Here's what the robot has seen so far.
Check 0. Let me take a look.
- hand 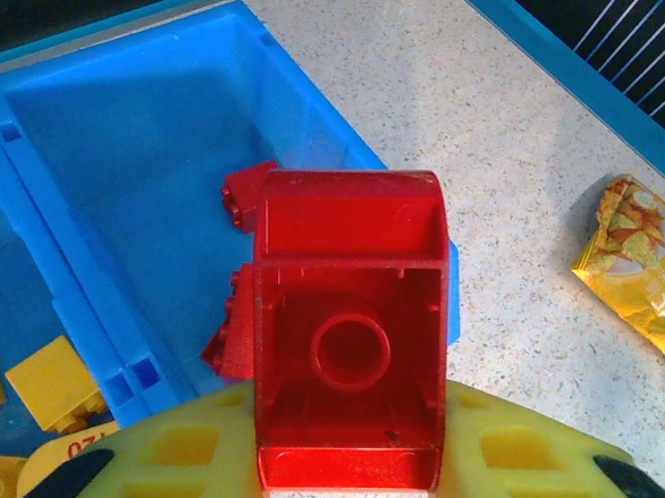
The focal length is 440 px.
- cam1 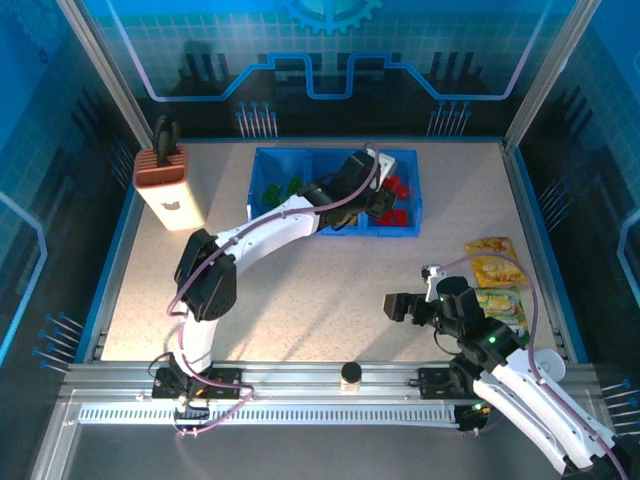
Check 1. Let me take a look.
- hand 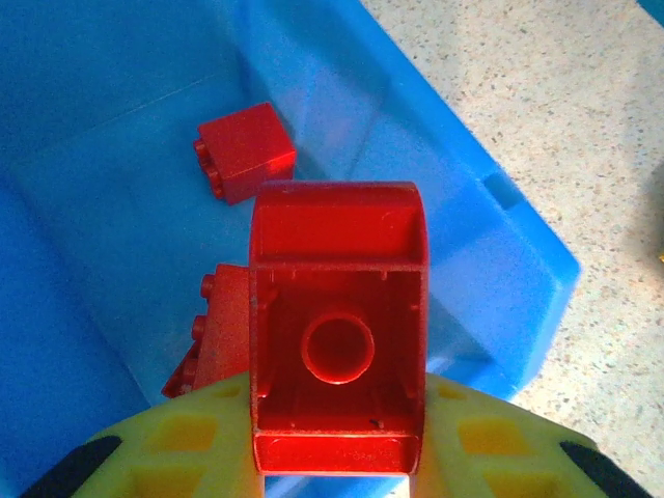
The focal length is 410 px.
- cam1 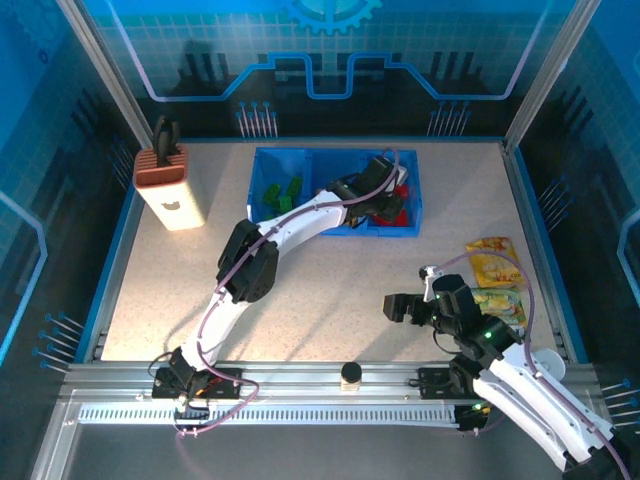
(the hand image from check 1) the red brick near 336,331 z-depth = 81 mm
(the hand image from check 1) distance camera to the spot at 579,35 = 300 mm
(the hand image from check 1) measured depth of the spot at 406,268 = 72 mm
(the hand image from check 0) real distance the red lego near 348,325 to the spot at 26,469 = 223 mm
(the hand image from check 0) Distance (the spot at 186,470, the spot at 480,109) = 423 mm
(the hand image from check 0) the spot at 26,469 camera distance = 217 mm
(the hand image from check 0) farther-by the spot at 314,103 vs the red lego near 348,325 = 164 mm
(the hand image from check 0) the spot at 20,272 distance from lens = 284 mm
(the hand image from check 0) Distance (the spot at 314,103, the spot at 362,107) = 161 mm
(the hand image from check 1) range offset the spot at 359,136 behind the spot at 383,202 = 83 mm
